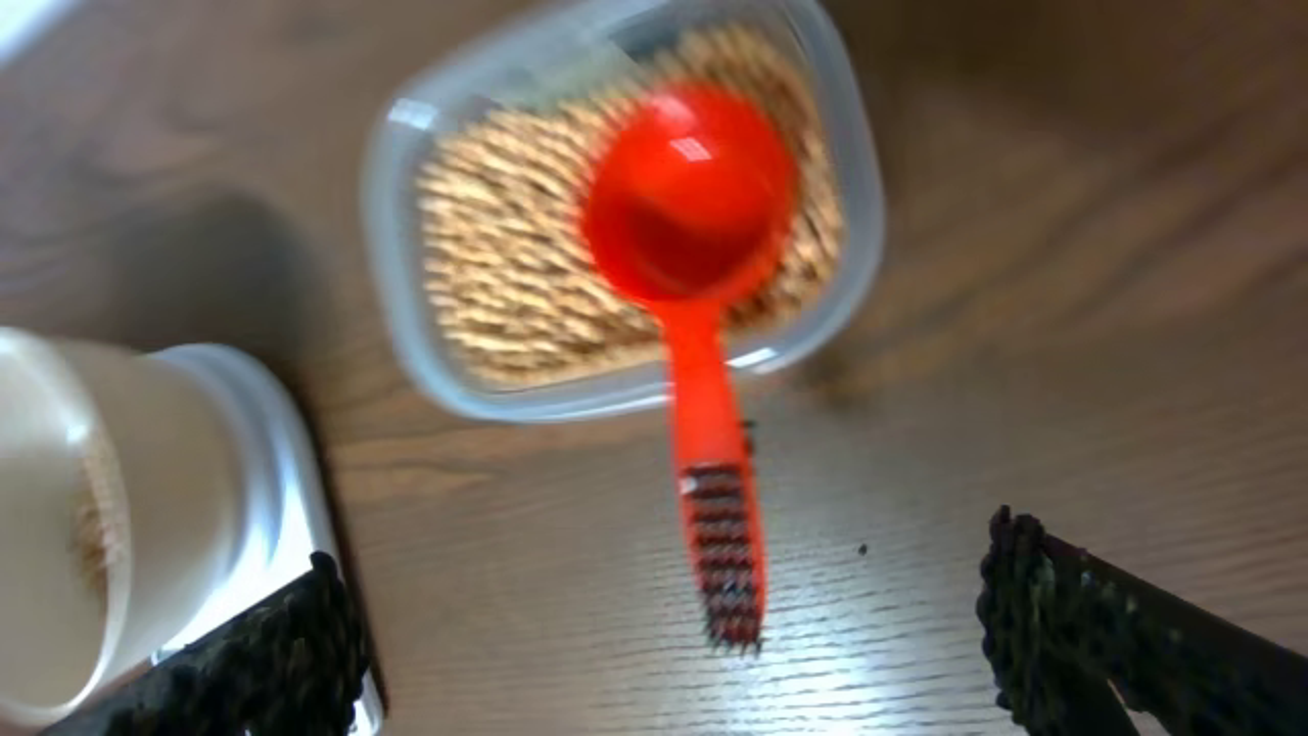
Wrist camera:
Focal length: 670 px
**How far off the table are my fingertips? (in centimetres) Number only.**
16.4

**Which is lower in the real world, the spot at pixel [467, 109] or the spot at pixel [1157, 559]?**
spot at pixel [1157, 559]

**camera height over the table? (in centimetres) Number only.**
25.0

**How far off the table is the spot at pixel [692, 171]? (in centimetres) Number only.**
6.0

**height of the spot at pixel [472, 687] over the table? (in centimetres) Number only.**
0.0

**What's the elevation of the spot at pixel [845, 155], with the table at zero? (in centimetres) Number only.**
6.9

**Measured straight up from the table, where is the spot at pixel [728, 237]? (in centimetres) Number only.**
6.2

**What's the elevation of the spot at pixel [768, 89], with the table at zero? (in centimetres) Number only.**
5.0

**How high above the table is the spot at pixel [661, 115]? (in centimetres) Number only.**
6.3

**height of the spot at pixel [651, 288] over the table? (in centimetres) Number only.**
7.1

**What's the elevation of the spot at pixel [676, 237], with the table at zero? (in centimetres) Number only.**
6.1

